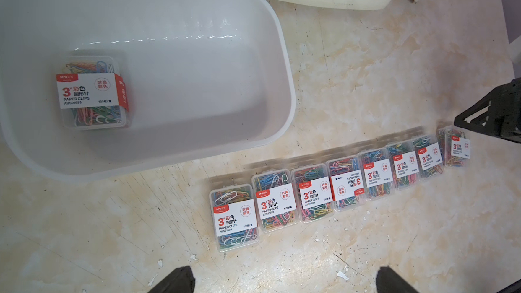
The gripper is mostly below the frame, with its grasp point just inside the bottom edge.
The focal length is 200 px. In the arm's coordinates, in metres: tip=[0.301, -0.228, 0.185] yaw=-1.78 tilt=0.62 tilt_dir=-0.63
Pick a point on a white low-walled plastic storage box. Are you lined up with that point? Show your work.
White low-walled plastic storage box: pixel (200, 53)
Where the gripper would land if lowered vertically: (245, 225)
Gap right in the picture ≈ -0.058 m
Gap up in the picture ≈ 0.199 m
Picture right, in the arm's axes = (cos(yaw), sin(yaw)) = (cos(-1.78), sin(-1.78)) = (-0.208, -0.978)
Picture up, in the arm's axes = (-sin(yaw), cos(yaw)) = (0.978, -0.208)
Move = gap right * picture right + gap up * picture up = -0.058 * (-0.208, -0.978) + 0.199 * (0.978, -0.208) = (0.207, 0.015) m
Target = tip + move = (0.301, -0.228) + (0.207, 0.015) = (0.508, -0.213) m
Length of the move = sqrt(0.207^2 + 0.015^2) = 0.208 m
Lined up (within 0.02 m)? 0.208 >= 0.02, so no
